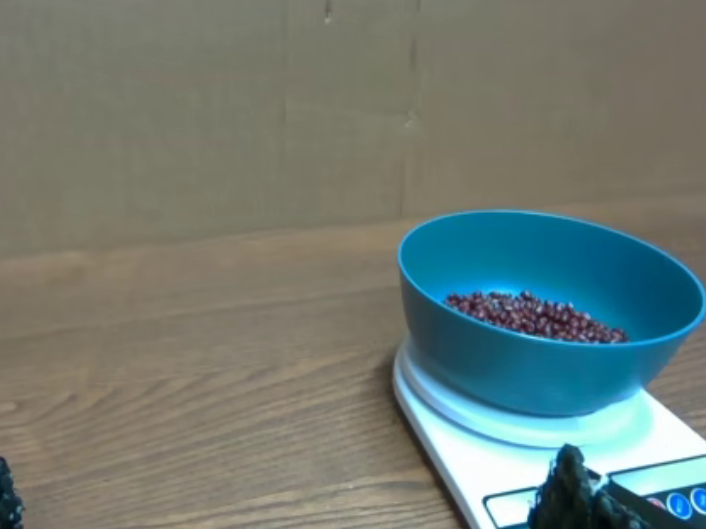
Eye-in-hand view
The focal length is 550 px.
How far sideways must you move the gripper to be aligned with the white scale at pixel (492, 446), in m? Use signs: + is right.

0.116

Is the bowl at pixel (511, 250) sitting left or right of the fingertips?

right

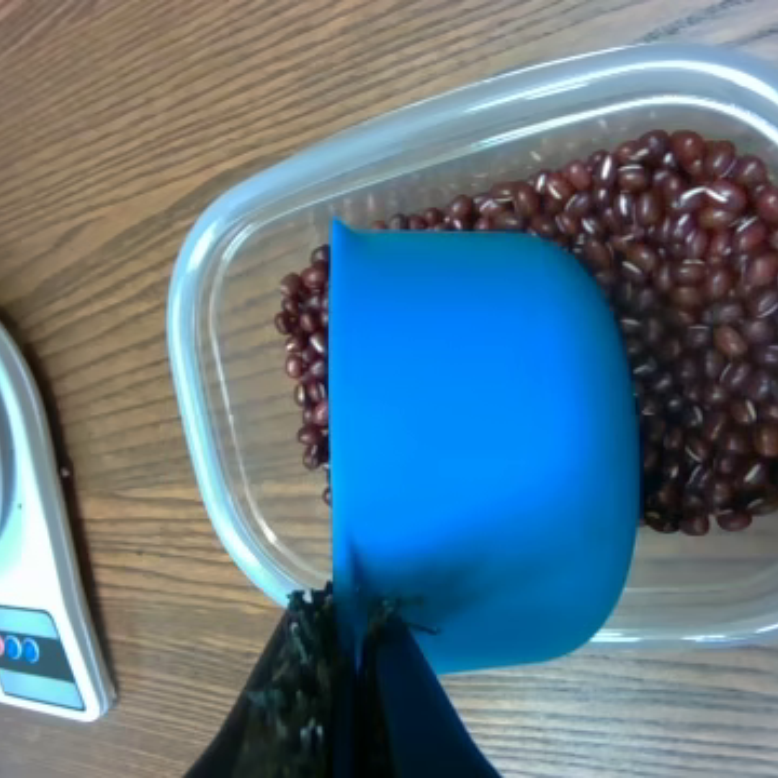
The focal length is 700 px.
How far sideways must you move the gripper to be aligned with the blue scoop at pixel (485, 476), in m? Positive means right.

0.019

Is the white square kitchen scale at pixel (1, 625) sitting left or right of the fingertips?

left

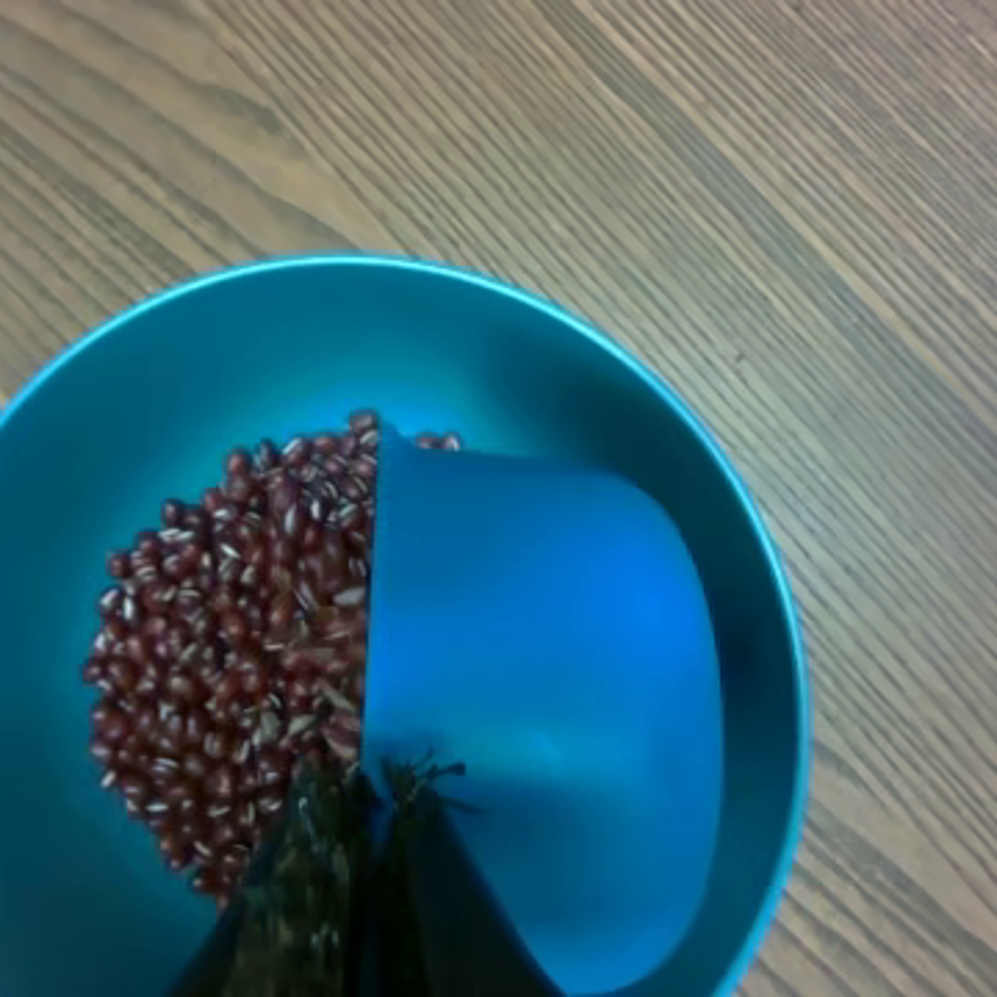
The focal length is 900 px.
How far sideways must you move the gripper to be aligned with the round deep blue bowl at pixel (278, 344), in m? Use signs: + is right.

-0.024

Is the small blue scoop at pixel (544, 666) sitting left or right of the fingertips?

right

